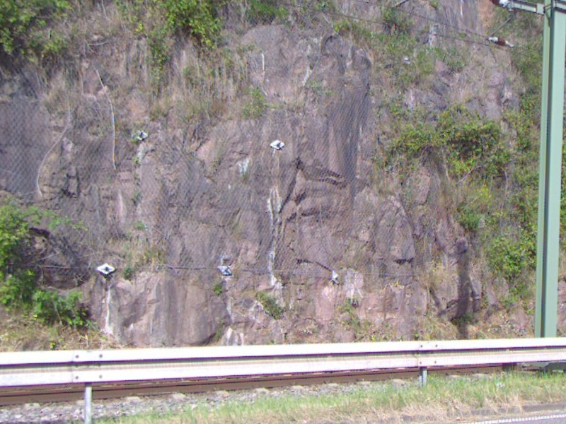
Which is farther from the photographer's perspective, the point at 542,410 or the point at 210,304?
the point at 210,304

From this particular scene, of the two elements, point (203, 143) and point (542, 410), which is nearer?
point (542, 410)

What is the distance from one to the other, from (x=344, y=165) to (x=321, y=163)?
0.68 meters

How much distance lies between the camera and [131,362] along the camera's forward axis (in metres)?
2.86

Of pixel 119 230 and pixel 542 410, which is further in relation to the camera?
pixel 119 230

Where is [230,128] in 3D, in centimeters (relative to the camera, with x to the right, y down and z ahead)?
(-111, -172, 1551)

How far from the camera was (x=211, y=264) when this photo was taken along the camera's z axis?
580 inches

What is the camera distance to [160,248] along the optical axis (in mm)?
14321

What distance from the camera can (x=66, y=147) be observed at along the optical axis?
14.1 metres

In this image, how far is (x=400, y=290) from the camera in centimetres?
1699

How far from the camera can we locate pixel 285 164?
15998mm

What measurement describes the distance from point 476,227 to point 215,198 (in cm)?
741

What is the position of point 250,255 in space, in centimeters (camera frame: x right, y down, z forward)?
(-70, 94, 1542)

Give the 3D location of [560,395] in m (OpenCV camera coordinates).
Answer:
(3.55, 2.24, 8.50)

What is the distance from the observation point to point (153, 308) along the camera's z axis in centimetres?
1411

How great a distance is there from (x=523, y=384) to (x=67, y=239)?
913 cm

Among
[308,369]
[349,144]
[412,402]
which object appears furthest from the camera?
[349,144]

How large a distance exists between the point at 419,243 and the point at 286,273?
148 inches

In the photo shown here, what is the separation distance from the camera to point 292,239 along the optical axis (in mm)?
16201

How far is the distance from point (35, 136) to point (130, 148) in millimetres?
1832

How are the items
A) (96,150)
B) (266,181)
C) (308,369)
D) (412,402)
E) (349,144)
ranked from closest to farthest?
1. (412,402)
2. (308,369)
3. (96,150)
4. (266,181)
5. (349,144)

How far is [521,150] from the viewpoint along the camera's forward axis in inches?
811

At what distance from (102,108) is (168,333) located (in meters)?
12.3
